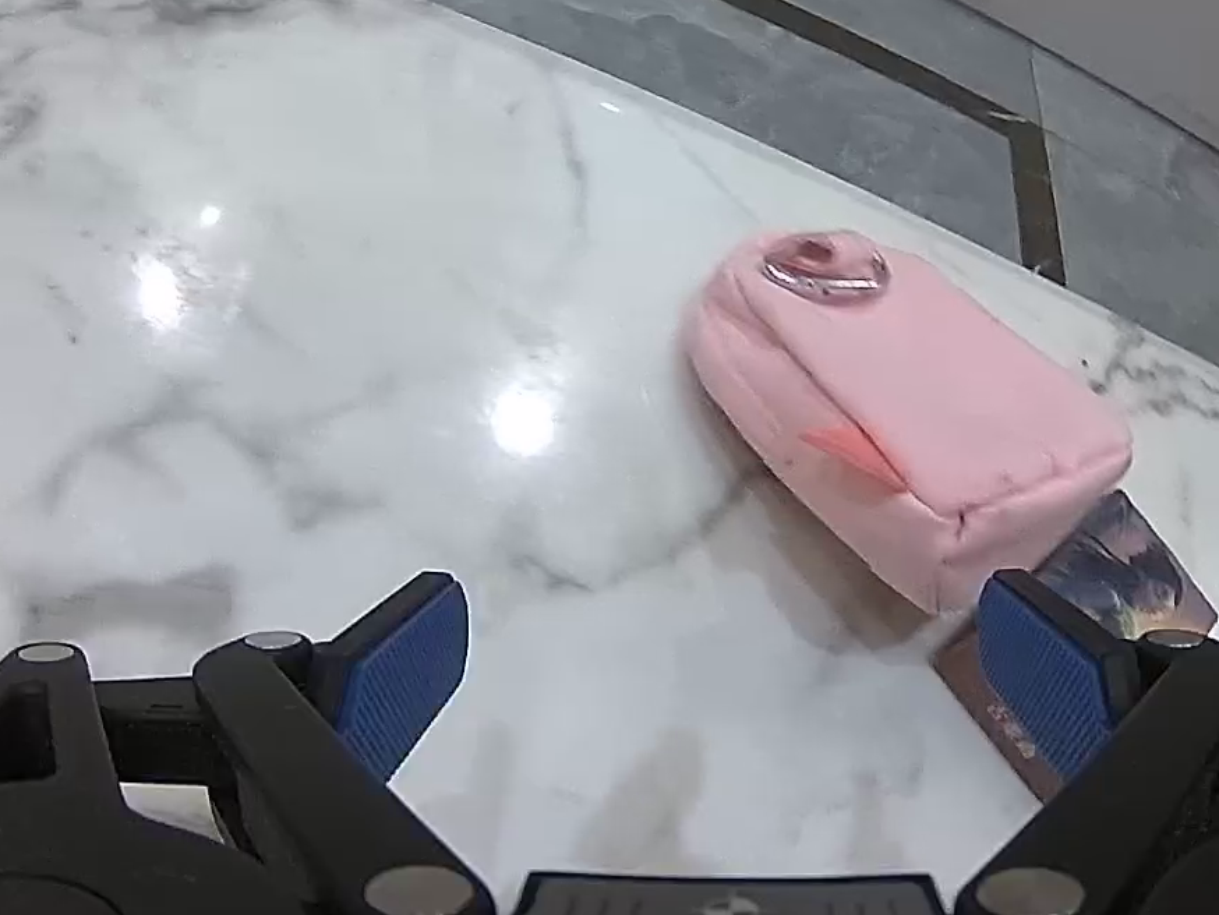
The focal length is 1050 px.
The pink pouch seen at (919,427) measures 118 millimetres across.
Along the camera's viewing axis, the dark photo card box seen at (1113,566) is 295 millimetres out.
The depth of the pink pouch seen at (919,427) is 241 millimetres.
